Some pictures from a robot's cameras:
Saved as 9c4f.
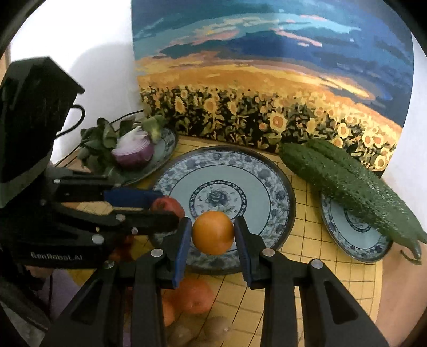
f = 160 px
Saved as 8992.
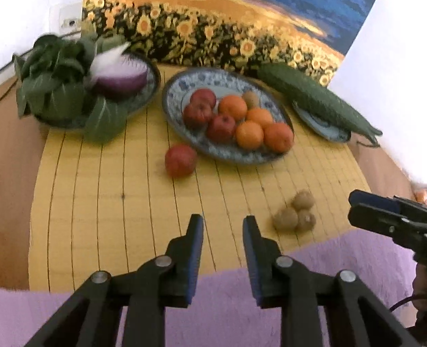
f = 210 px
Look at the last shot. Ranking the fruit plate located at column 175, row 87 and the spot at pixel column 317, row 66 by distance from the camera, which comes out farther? The spot at pixel column 317, row 66
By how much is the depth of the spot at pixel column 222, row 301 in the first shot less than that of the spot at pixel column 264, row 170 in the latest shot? 12.0 centimeters
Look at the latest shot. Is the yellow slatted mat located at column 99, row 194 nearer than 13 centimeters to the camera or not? No
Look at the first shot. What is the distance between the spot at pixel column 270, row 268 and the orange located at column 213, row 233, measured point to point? Around 5.3 centimeters
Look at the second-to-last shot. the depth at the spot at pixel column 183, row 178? Around 22.2 centimeters
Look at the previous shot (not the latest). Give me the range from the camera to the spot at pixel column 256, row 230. Around 16.3 centimeters
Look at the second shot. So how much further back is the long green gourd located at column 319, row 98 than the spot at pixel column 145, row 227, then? Around 13.1 centimeters
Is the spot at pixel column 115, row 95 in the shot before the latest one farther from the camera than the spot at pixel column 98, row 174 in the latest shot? Yes
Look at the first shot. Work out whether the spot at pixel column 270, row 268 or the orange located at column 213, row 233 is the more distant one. The orange located at column 213, row 233
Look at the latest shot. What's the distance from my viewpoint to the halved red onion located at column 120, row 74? Around 18.0 centimeters
